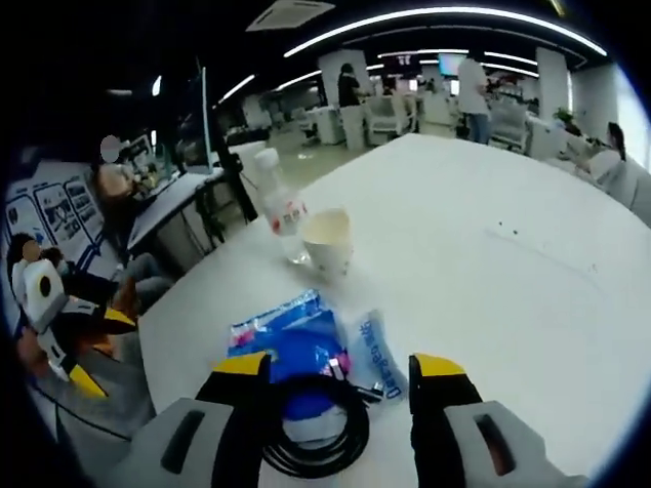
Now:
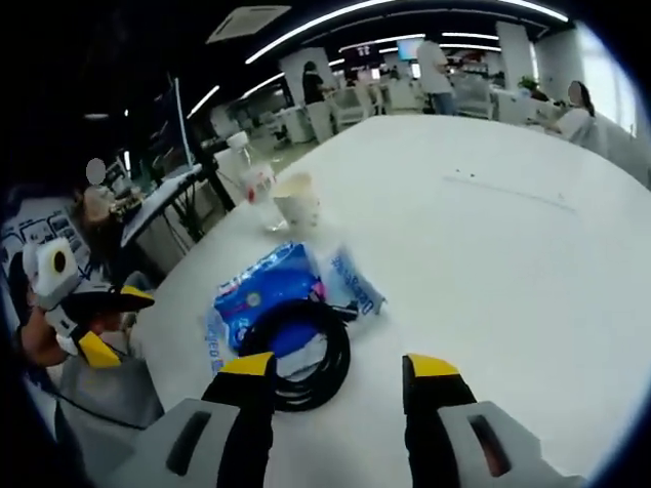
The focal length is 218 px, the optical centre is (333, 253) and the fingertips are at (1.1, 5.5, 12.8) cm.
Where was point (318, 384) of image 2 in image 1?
[331, 457]
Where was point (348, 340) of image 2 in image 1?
[367, 420]
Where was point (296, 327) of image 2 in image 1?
[313, 396]
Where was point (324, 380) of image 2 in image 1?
[338, 455]
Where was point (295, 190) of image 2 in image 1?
[330, 237]
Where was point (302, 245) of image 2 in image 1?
[332, 311]
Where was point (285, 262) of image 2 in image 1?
[310, 324]
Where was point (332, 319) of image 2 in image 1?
[354, 399]
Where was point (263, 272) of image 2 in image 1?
[284, 329]
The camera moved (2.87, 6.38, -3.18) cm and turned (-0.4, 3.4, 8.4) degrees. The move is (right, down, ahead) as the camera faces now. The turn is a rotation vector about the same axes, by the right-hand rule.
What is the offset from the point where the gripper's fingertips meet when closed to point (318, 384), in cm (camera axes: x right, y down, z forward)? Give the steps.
In image 1: (331, 457)
Lens distortion: too large to triangulate
Estimated depth: about 15.8 cm
Right of the camera: about -1.3 cm
Down from the camera: about 11.0 cm
From the fingertips = (right, down, depth) - fingertips = (-1.3, 11.0, 15.8) - (1.1, 5.5, 12.8) = (-2.4, 5.5, 3.0) cm
Between the fingers? no
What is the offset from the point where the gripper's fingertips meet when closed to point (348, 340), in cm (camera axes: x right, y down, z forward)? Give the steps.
In image 1: (367, 420)
Lens distortion: too large to triangulate
Estimated depth: about 17.0 cm
Right of the camera: about 1.2 cm
Down from the camera: about 7.2 cm
From the fingertips = (right, down, depth) - fingertips = (1.2, 7.2, 17.0) - (1.1, 5.5, 12.8) = (0.1, 1.7, 4.2) cm
Between the fingers? no
